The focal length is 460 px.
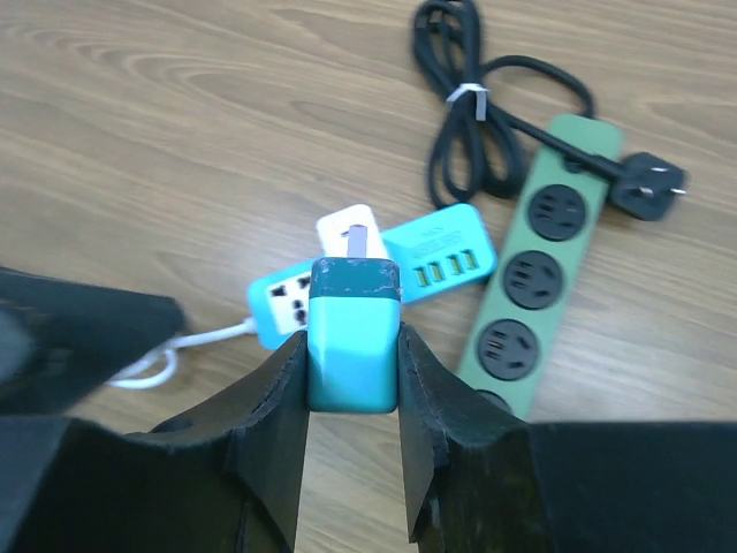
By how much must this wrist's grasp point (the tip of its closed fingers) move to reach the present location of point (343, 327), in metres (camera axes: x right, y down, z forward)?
(-0.002, -0.006, -0.022)

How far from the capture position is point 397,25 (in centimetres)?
35.1

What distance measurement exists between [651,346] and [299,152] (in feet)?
0.899

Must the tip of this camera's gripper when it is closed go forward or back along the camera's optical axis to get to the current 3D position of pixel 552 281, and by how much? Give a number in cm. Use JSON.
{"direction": "forward", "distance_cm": 12.0}

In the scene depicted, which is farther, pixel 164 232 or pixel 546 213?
pixel 164 232

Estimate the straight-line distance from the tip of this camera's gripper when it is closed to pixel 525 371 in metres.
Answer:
0.151

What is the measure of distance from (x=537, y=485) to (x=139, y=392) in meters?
0.353

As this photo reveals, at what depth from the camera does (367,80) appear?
34.6cm

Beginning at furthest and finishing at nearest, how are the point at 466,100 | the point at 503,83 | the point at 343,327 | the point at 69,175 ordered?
the point at 69,175, the point at 503,83, the point at 466,100, the point at 343,327

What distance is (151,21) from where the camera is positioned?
38.9 centimetres

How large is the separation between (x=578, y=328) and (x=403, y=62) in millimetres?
230

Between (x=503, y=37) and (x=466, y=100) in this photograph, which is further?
(x=503, y=37)

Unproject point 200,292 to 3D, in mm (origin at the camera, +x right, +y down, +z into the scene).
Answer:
(-126, 9, 336)

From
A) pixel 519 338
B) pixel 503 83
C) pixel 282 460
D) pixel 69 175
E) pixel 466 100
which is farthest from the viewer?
pixel 69 175

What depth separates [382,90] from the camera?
0.342 m

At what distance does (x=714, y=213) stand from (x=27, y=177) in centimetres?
52.2

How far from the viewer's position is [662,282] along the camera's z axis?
0.288 meters

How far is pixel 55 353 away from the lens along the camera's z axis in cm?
15.4

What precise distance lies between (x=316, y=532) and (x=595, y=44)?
0.370 meters

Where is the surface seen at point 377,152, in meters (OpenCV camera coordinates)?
(0.005, -0.093, 0.334)

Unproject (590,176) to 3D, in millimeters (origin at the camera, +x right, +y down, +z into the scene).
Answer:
(135, -63, 279)

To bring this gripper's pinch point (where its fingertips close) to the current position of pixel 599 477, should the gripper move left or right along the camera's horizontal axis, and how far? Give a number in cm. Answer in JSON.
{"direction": "right", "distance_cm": 2.1}

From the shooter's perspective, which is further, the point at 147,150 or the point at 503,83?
the point at 147,150

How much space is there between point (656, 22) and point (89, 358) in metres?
0.402

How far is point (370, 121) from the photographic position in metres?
0.340

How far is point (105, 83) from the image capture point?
38.5 cm

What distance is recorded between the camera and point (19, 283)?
0.154 metres
